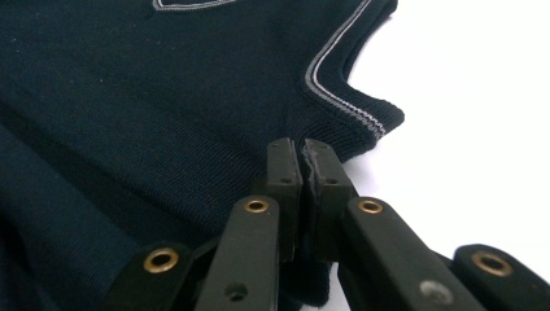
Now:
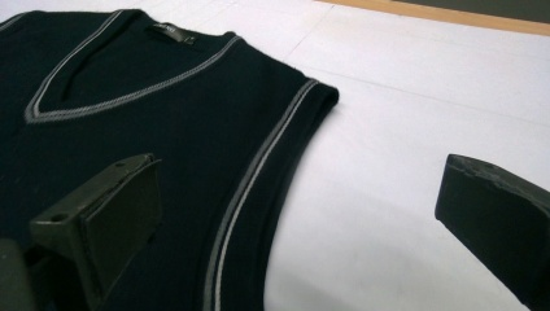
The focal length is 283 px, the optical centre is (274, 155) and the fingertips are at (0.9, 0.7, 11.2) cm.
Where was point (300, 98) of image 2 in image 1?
[366, 3]
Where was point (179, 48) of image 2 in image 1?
out of view
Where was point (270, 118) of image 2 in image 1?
[342, 15]
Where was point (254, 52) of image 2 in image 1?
out of view
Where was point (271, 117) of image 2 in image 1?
[343, 14]
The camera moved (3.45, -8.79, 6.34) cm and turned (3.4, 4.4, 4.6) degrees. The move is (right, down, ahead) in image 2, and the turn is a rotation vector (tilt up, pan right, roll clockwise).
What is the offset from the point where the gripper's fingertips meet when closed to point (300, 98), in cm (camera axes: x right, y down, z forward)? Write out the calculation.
In image 1: (366, 3)
Lens distortion: small
Without the rotation = (366, 3) rotated by (-3.4, -4.4, -4.6) degrees = (329, 21)
Shift in y = 21 - 98 = -77 px
Pixels from centre = 21 - 155 = -134 px
Depth = (focal length * move down - pixels from centre * move ahead) / shift = (283 * (-8.79) - (-134) * 6.34) / (-77) = (-2487.57 - (-849.56)) / (-77) = -1638.01 / (-77) = 21.3 cm
Right of the camera = (x - centre x) * depth / focal length = (300 - 274) * 21.3 / 283 = 2.0 cm
Down from the camera = (y - centre y) * depth / focal length = (98 - 155) * 21.3 / 283 = -4.3 cm
Offset = (right, down, depth) - fingertips = (2.0, -4.3, 21.3) - (0.9, 0.7, 11.2) = (1.1, -5.0, 10.1) cm
Would closing now pinch that exact spot? no
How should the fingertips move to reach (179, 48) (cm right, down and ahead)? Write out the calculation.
In image 1: out of view, so can't triangulate
Depth by eye ≈ 26.5 cm
Right of the camera = (x - centre x) * depth / focal length = (179 - 274) * 26.5 / 283 = -8.9 cm
Down from the camera = (y - centre y) * depth / focal length = (48 - 155) * 26.5 / 283 = -10.0 cm
Offset = (right, down, depth) - fingertips = (-8.9, -10.0, 26.5) - (0.9, 0.7, 11.2) = (-9.8, -10.7, 15.3) cm
Would closing now pinch that exact spot? no
